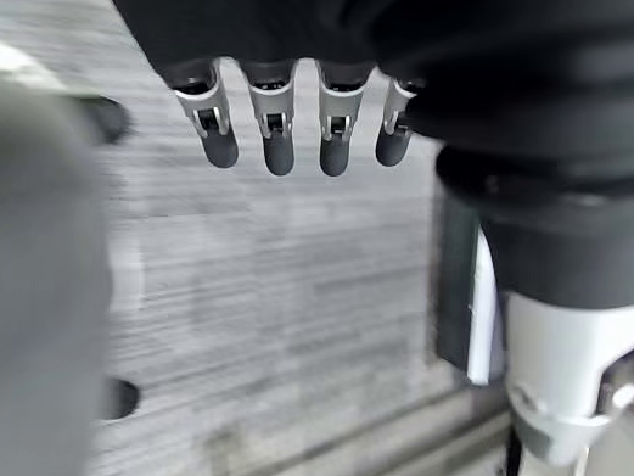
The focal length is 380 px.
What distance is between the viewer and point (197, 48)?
0.288 ft

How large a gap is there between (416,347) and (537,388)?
2.784 feet

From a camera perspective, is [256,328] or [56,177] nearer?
[56,177]

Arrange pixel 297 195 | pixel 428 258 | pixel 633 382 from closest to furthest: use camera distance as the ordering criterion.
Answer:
1. pixel 633 382
2. pixel 297 195
3. pixel 428 258

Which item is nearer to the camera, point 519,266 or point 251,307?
point 519,266

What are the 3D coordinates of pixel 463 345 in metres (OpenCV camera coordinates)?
(0.332, 0.244, 0.842)

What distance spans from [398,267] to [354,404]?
0.315 meters

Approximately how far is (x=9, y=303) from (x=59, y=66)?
1.606ft

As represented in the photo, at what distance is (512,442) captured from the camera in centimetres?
111.0

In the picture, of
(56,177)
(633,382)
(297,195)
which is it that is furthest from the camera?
(297,195)

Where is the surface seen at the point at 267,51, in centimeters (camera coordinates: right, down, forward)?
(-1.0, -3.9, 8.3)

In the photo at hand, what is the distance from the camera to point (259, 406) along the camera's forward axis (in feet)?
2.317

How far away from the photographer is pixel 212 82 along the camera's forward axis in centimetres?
12.5

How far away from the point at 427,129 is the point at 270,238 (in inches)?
23.63

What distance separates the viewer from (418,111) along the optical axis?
0.065 meters

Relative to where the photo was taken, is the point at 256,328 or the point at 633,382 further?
the point at 256,328

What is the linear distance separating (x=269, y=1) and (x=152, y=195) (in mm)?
550

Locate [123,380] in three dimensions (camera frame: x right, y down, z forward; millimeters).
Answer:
(-297, 220, 592)

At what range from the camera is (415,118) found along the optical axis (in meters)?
0.066

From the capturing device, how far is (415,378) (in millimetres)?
881

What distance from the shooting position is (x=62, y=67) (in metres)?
0.496

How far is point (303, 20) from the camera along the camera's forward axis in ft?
0.226

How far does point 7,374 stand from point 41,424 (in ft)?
0.080
